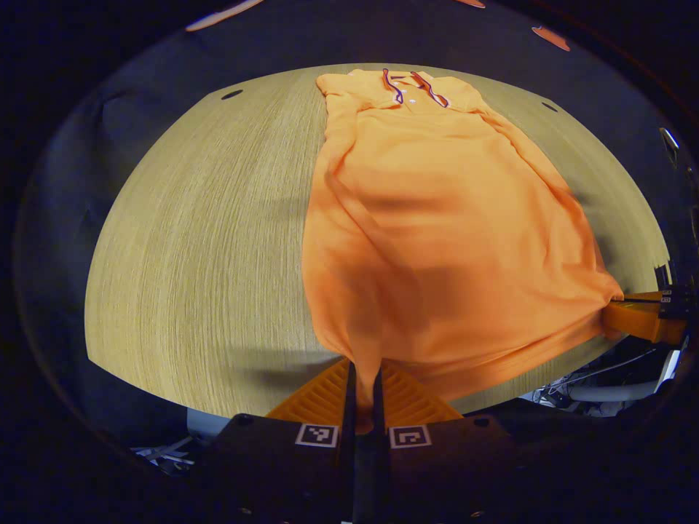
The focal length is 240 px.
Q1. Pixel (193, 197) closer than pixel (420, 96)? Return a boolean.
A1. True

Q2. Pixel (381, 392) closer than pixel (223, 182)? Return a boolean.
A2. True

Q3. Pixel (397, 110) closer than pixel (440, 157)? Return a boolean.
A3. False

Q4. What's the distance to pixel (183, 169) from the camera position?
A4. Approx. 23.6 centimetres.

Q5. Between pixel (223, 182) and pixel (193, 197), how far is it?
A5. Approx. 4.2 centimetres.

